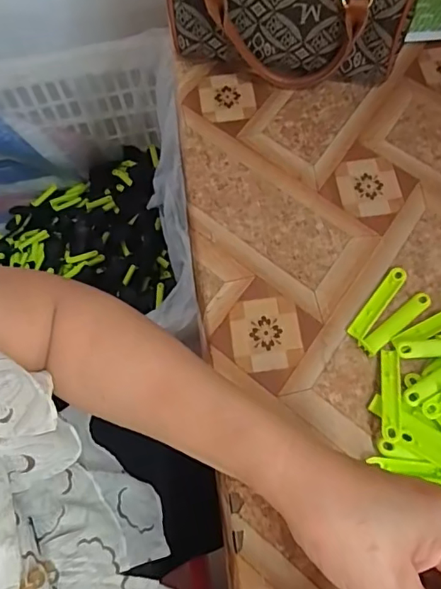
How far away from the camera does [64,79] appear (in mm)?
1064

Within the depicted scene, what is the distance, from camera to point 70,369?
330mm

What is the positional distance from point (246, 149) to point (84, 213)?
0.81 metres

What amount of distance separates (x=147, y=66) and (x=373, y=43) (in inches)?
29.04

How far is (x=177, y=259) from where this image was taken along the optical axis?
859 millimetres

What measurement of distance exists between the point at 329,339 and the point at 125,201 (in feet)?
2.85

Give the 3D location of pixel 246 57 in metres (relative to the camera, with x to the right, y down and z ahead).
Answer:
(0.028, -0.252, 0.535)

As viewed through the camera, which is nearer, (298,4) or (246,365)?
(246,365)

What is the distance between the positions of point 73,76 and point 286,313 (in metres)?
0.87

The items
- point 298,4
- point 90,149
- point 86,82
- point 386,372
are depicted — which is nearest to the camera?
point 386,372

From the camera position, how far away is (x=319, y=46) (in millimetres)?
503

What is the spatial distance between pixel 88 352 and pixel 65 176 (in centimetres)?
110.9

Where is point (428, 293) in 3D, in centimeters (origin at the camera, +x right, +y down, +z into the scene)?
(18.1, -0.1, 43.7)

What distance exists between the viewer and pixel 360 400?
0.40m

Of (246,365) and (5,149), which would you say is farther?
(5,149)

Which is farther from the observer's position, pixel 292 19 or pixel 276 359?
pixel 292 19

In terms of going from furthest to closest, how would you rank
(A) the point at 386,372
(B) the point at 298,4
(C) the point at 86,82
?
1. (C) the point at 86,82
2. (B) the point at 298,4
3. (A) the point at 386,372

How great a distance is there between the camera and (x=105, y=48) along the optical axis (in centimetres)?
105.9

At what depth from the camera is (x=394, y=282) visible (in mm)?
439

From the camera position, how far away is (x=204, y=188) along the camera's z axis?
49.4 cm

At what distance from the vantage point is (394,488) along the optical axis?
0.24 m

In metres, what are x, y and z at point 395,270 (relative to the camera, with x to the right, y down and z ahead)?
(0.154, -0.021, 0.443)

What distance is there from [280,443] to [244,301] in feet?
0.65
